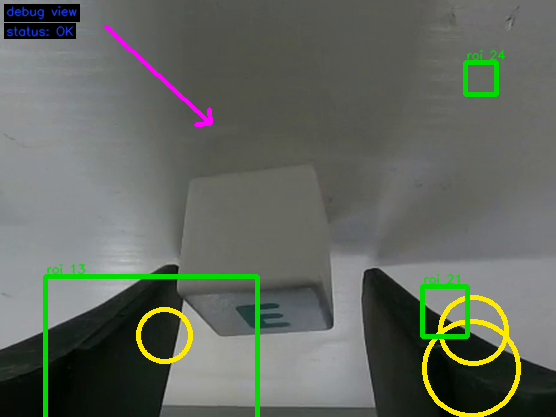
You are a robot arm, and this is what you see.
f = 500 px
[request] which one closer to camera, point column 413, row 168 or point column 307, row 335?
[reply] point column 413, row 168
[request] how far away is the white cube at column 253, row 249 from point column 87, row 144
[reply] around 4.1 centimeters
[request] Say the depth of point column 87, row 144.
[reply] around 10.6 centimeters
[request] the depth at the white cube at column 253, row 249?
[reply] around 10.5 centimeters
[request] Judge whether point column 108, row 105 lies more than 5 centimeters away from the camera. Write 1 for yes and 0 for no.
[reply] 1
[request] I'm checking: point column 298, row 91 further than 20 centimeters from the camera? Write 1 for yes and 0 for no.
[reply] 0
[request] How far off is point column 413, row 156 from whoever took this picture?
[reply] around 10.8 centimeters
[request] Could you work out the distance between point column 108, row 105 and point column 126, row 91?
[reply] around 0.6 centimeters
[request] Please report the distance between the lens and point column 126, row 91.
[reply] around 9.3 centimeters
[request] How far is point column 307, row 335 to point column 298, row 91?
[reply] around 14.4 centimeters
